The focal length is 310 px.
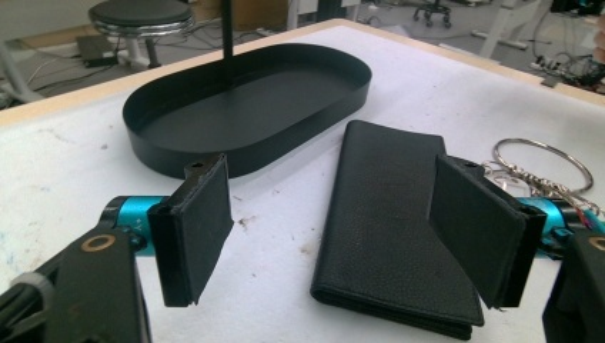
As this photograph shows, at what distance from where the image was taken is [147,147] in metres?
0.24

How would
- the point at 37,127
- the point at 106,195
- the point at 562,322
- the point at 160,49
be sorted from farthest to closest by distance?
the point at 160,49, the point at 37,127, the point at 106,195, the point at 562,322

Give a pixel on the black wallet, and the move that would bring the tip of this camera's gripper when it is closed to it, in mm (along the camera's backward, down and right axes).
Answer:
(400, 236), offset (-93, 36, 56)

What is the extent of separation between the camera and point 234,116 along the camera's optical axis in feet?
1.10

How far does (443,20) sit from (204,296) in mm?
3647

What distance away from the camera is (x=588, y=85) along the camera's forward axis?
7.312 feet

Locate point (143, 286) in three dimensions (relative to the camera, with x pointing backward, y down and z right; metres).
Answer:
(-0.185, 0.069, -0.096)

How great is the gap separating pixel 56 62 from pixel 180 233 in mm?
2337

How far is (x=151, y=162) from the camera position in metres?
0.25

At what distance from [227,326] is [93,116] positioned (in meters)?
0.27

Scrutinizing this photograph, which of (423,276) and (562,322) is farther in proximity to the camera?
(423,276)

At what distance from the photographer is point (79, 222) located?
8.51 inches

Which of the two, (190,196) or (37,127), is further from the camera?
(37,127)

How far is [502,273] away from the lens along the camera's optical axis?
0.07 metres

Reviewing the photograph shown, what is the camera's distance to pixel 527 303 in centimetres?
19.6

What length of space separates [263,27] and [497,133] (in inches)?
99.37

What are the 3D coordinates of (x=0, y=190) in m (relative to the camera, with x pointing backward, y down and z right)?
(-0.234, 0.015, -0.229)

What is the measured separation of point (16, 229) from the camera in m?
0.21
